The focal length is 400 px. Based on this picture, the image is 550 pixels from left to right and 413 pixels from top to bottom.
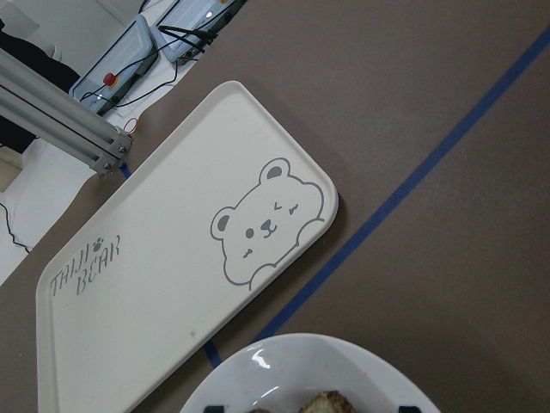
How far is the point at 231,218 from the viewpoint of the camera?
1.284ft

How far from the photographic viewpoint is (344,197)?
1.079ft

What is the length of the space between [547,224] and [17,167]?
1296 millimetres

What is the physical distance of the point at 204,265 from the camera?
0.383 m

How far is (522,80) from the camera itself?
0.286 m

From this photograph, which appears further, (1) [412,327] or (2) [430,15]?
(2) [430,15]

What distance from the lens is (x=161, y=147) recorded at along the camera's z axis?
19.88 inches

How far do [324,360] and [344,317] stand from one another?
0.044 meters

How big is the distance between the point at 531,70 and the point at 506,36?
41 mm

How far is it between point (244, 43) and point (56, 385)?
0.466 metres

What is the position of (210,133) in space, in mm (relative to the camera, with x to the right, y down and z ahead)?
(-77, -86, 475)

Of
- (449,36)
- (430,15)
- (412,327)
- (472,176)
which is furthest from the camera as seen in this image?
(430,15)

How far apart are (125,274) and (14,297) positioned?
0.843 ft

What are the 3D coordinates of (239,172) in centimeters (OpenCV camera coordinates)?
(-3.8, -3.4, 41.5)

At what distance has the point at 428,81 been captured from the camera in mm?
332

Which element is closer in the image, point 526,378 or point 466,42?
point 526,378

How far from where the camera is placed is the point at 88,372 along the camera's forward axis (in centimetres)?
41.2

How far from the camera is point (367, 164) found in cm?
33.1

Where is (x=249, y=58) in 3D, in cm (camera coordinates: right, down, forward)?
(-3.2, -18.6, 50.2)

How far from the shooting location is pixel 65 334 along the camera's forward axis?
464 mm

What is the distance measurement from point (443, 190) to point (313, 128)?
0.146m

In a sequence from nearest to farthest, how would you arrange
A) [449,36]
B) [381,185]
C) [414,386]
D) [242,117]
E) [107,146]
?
[414,386], [381,185], [449,36], [242,117], [107,146]
